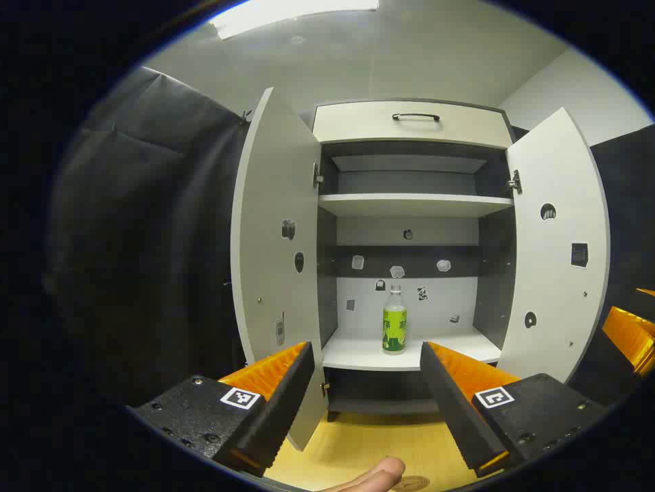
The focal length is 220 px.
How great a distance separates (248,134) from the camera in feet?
0.774

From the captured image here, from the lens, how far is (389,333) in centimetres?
48.5

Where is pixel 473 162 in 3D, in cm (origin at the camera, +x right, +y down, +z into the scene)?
(41.9, -29.0, 49.5)

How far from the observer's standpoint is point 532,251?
284 millimetres

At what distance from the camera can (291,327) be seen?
1.106 feet

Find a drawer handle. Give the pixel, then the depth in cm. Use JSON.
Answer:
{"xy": [416, 116], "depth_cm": 40.6}

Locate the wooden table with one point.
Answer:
[355,451]

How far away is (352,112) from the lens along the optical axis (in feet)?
1.480

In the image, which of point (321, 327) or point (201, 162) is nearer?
point (321, 327)

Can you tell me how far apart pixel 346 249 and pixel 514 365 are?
0.618 metres

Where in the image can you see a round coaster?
(411,484)

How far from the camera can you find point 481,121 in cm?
35.8

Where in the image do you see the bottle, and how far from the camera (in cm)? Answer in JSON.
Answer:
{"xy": [395, 321], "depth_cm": 48.0}

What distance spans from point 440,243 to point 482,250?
0.484 ft

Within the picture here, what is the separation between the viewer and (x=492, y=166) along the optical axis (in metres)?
0.441

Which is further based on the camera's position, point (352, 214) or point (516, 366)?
point (352, 214)

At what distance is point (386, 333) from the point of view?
0.490 meters

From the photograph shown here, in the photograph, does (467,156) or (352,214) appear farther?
(352,214)

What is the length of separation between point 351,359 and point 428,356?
429 mm

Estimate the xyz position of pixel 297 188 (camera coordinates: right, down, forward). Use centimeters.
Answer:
(-5.5, -11.4, 37.5)

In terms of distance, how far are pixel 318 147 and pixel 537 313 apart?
2.030 ft
